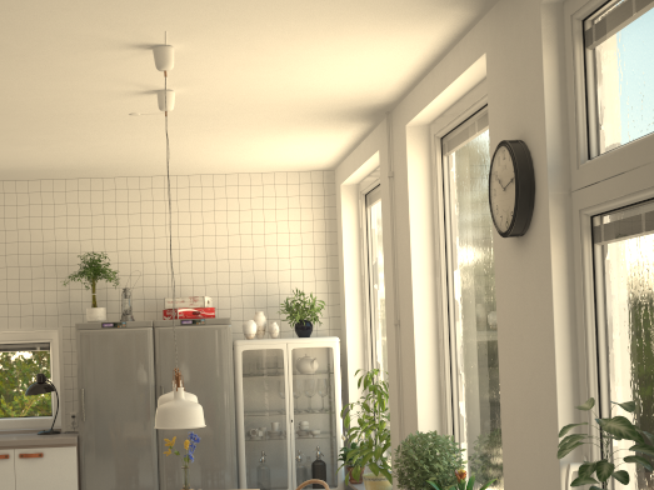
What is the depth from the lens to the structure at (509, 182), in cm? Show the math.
Opposite edges: (511, 140), (511, 236)
Physical span parallel to the image plane ≈ 36.7 cm
Span in the image = 236 - 140 = 96 px
Focal length ≈ 1110 px
Distance = focal length × physical span / span in the image = 1110 × 36.7 / 96 = 424.3 cm
